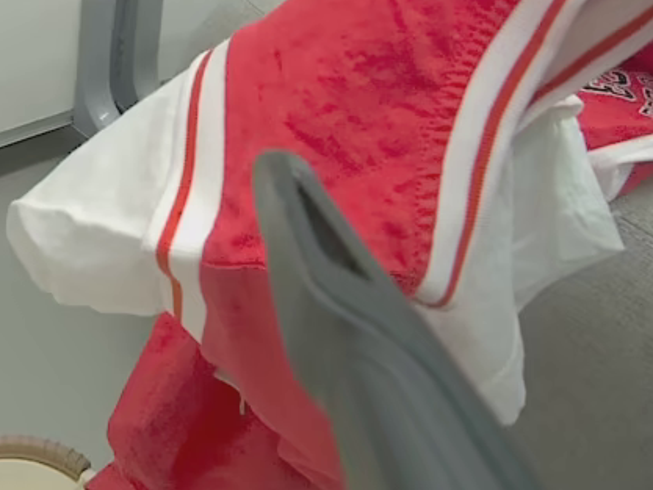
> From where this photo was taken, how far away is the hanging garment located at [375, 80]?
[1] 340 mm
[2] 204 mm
[2]
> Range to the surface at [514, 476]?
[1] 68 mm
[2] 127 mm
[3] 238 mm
[1]
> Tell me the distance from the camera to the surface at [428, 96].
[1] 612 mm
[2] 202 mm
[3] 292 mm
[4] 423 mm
[2]
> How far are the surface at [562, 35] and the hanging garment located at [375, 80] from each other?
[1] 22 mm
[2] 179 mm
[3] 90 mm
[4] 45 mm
[4]
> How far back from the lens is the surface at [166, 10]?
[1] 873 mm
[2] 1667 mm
[1]
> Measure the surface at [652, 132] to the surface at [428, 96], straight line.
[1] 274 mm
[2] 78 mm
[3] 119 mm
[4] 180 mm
[1]
